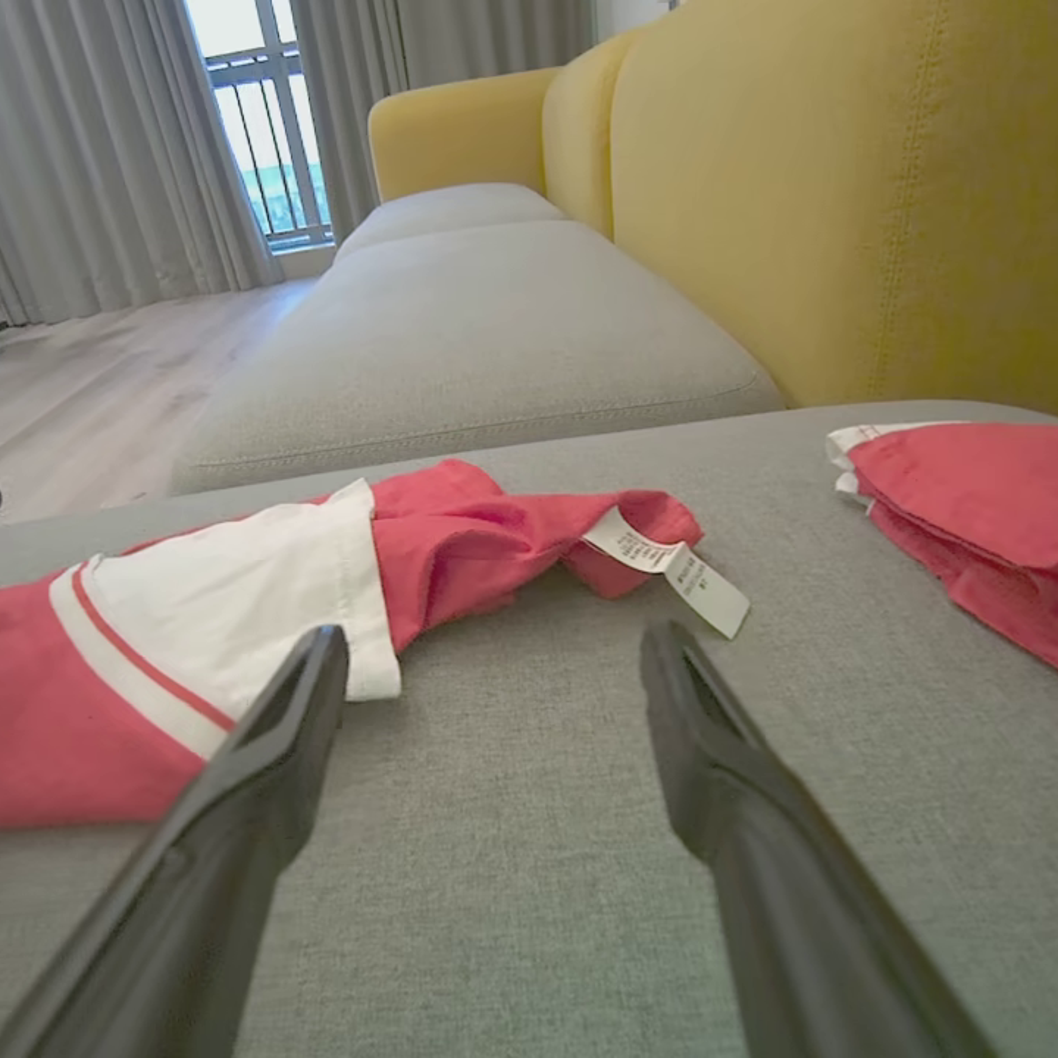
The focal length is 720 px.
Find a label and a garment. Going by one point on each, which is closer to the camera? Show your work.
Label: pixel (709, 592), depth ≈ 26.3 cm
Garment: pixel (36, 707), depth ≈ 22.2 cm
Depths: 22.2 < 26.3
Closer to the camera: garment
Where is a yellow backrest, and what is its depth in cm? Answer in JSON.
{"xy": [949, 185], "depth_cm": 46.6}
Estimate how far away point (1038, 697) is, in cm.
21.3
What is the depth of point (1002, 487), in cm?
24.9
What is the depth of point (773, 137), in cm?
62.4
